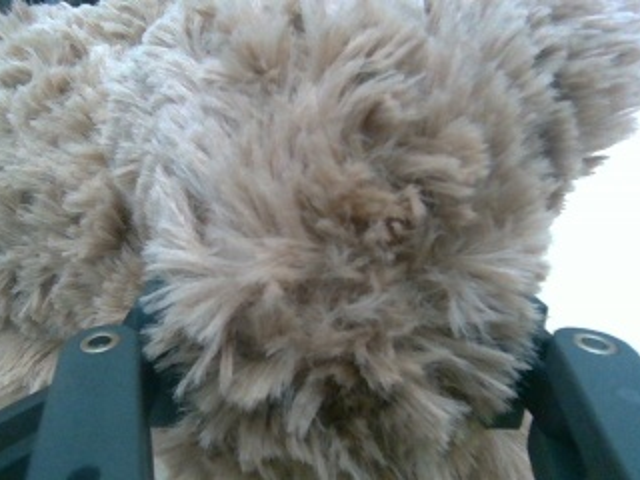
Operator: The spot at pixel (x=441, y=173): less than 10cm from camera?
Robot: Yes.
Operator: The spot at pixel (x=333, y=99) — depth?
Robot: ~7.7cm.
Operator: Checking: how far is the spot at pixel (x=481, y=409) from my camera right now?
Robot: ~7.8cm.
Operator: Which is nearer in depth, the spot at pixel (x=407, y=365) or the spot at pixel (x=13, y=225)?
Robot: The spot at pixel (x=407, y=365).
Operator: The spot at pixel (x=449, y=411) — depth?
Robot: ~7.5cm.
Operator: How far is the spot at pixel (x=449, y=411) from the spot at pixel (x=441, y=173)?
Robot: ~4.0cm.
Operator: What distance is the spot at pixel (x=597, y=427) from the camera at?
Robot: ~6.0cm.
